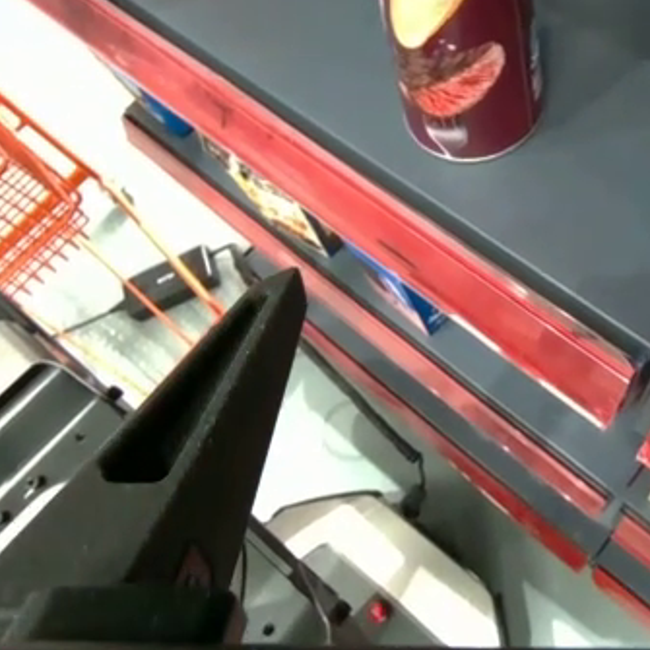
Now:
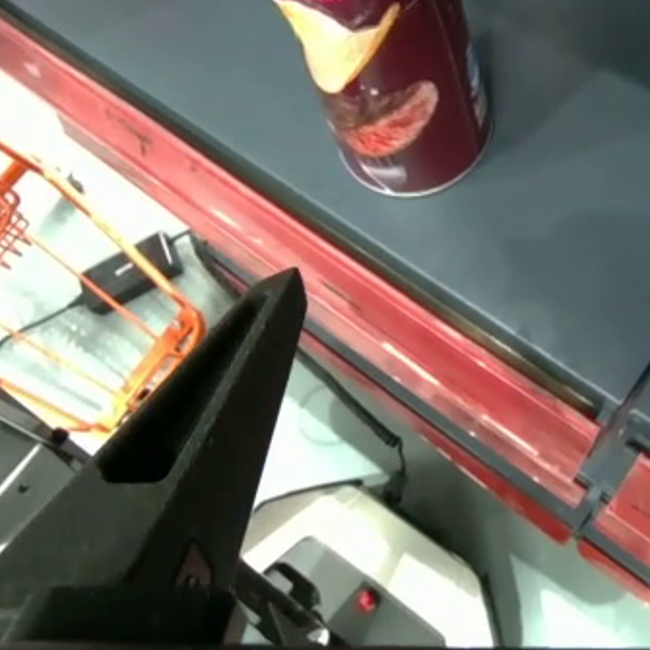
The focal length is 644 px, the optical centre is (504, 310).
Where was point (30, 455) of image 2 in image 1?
[88, 406]
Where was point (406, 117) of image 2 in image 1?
[475, 76]
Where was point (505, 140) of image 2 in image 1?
[555, 118]
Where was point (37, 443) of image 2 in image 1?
[96, 396]
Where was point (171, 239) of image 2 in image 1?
[212, 252]
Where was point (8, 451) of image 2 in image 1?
[69, 401]
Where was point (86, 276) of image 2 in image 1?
[130, 282]
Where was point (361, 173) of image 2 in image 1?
[424, 137]
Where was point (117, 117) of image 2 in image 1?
[204, 91]
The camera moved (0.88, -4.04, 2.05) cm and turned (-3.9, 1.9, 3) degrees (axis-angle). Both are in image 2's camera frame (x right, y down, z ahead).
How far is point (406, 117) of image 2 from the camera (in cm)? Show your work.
In image 1: (475, 76)
Lens distortion: small
Corrected for the turn = (475, 76) rotated by (3.9, -1.9, -3) degrees = (439, 27)
Shift in y = 27 − 117 = -90 px
Pixels from centre = 27 − 310 = -283 px
Depth = (focal length × move down − pixels from centre × move ahead) / shift = (644 × (-4.04) − (-283) × 2.05) / (-90) = (-2601.76 − (-580.15)) / (-90) = -2021.61 / (-90) = 22.5 cm
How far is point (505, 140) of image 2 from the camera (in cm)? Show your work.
In image 1: (555, 118)
Lens distortion: small
Corrected for the turn = (555, 118) rotated by (3.9, -1.9, -3) degrees = (523, 68)
Shift in y = 68 − 140 = -72 px
Pixels from centre = 68 − 310 = -242 px
Depth = (focal length × move down − pixels from centre × move ahead) / shift = (644 × (-4.04) − (-242) × 2.05) / (-72) = (-2601.76 − (-496.1)) / (-72) = -2105.66 / (-72) = 29.2 cm
